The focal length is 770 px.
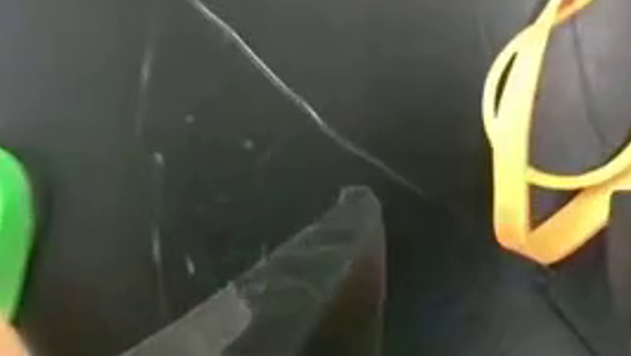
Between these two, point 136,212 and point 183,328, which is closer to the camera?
point 183,328

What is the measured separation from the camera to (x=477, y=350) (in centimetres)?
12.5

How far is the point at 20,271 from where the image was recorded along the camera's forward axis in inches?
5.27

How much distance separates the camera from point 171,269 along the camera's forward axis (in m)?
0.13

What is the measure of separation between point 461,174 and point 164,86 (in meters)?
0.05

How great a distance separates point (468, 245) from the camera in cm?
12.4

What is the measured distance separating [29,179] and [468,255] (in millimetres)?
73

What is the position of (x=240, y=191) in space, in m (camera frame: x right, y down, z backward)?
(-0.012, 0.002, -0.129)

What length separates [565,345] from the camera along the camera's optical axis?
123 millimetres

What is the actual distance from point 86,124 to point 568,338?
8.5 centimetres

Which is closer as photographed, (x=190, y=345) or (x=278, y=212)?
(x=190, y=345)

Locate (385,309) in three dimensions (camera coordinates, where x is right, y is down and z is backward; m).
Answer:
(0.012, 0.021, -0.127)

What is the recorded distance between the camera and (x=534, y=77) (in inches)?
4.53

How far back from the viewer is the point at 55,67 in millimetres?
132

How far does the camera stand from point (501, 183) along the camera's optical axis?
0.12 m

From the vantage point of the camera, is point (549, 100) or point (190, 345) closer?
point (190, 345)

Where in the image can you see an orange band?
(556, 233)
